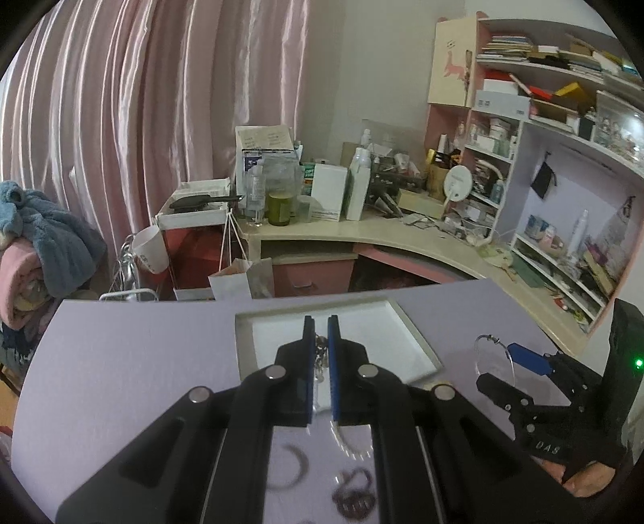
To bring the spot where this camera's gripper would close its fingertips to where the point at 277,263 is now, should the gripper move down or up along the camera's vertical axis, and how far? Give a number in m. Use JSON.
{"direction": "up", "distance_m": 0.036}

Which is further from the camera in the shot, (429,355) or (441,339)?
(441,339)

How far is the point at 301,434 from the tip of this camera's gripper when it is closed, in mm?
223

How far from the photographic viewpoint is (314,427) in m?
0.270

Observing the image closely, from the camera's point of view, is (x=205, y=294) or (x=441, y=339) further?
(x=205, y=294)

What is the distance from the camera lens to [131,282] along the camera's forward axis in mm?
662

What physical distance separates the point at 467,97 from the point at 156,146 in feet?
4.405

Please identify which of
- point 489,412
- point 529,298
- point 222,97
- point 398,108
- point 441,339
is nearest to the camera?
point 489,412

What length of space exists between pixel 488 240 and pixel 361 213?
55.0 centimetres

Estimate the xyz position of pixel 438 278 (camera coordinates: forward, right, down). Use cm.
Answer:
(77.9, 40.0, 5.2)

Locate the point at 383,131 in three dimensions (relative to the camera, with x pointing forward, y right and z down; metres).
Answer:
(1.020, 0.291, -0.620)

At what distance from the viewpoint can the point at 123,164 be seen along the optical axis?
667 millimetres

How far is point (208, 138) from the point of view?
79.1 centimetres

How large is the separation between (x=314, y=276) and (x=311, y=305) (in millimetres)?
441

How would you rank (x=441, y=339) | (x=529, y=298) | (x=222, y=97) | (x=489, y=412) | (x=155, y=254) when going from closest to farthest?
(x=489, y=412)
(x=441, y=339)
(x=155, y=254)
(x=529, y=298)
(x=222, y=97)

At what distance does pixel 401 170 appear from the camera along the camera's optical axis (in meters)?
1.059

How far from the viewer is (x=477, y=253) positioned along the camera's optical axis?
0.811m

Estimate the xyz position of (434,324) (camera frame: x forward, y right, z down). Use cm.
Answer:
(45.9, 23.1, 12.4)

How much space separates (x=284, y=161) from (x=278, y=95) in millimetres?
381

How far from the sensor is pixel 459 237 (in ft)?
2.971

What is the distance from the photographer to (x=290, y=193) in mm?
769

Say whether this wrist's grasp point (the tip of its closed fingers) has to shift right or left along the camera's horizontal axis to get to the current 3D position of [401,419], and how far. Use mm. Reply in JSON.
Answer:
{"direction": "right", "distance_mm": 21}

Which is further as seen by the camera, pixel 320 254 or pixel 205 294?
pixel 320 254

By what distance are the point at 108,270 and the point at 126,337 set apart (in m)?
0.865

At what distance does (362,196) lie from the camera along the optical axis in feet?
2.772

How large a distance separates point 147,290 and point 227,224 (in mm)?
365

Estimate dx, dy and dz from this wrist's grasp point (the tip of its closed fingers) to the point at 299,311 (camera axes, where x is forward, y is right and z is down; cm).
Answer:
(30.0, -3.9, 5.0)
